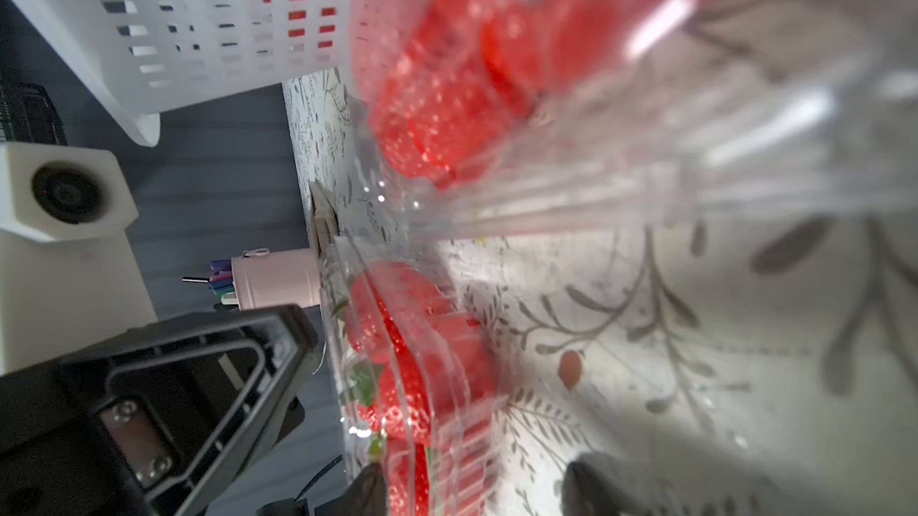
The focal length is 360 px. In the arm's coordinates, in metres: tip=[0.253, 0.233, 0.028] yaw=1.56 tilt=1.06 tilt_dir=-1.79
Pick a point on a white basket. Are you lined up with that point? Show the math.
White basket: pixel (170, 38)
Going straight down, the gripper lands at: (543, 452)
Gap right in the picture ≈ -0.114 m
Gap up in the picture ≈ 0.117 m
Picture right, in the arm's axes = (cos(yaw), sin(yaw)) = (cos(1.56), sin(1.56)) = (0.011, 1.000)
Picture up, in the arm's axes = (-sin(yaw), cos(yaw)) = (-1.000, 0.011)
Move = gap right × picture right + gap up × picture up = -0.114 × (0.011, 1.000) + 0.117 × (-1.000, 0.011) = (-0.118, -0.113) m
New position = tip + move = (0.253, 0.233) + (-0.118, -0.113) = (0.135, 0.120) m
Length of the move = √((-0.118)² + (-0.113)²) = 0.163 m
Lined up (within 0.02 m)? 0.163 ≥ 0.02, so no
